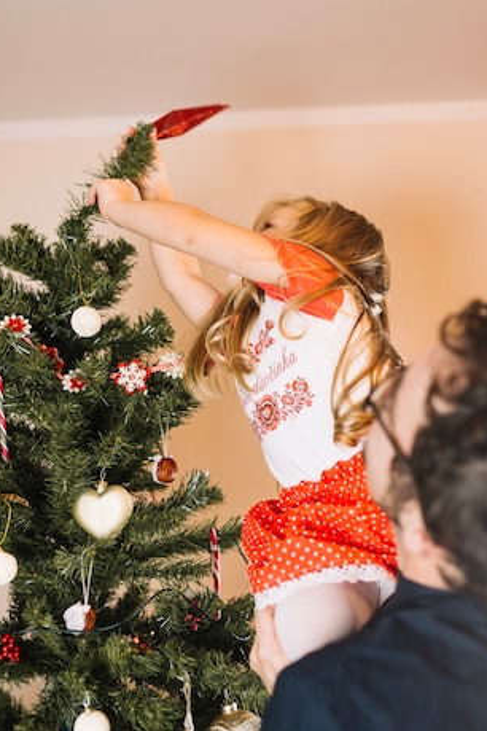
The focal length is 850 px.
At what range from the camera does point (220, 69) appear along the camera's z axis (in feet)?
6.59

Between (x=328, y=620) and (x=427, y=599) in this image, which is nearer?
(x=427, y=599)

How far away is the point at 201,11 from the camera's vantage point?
179cm

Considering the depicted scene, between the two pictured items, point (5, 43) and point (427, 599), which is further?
point (5, 43)

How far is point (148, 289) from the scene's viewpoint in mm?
2151

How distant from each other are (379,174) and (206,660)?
4.74 feet

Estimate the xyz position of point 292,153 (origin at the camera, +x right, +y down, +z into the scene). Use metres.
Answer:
(0.12, -0.54, 2.22)

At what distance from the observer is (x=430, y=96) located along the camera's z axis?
7.18 ft

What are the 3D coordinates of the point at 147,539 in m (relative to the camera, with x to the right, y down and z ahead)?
(-0.13, 0.24, 1.18)

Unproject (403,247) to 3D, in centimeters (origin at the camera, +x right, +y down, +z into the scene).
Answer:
(40, -30, 219)

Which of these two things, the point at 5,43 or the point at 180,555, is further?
the point at 5,43

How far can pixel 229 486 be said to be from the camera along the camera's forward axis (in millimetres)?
2100

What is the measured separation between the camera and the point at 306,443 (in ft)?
3.88

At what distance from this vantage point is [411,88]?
2138 mm

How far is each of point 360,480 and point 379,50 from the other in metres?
1.18

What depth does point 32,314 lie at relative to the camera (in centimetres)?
121

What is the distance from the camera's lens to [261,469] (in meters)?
2.12

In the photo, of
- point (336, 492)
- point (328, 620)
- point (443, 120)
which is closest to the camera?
point (328, 620)

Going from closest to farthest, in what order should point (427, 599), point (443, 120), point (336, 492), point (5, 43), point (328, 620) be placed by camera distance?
point (427, 599) → point (328, 620) → point (336, 492) → point (5, 43) → point (443, 120)

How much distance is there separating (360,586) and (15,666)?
468 millimetres

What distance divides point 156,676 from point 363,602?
13.9 inches

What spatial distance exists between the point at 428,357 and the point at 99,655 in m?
0.64

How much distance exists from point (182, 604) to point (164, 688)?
12 cm
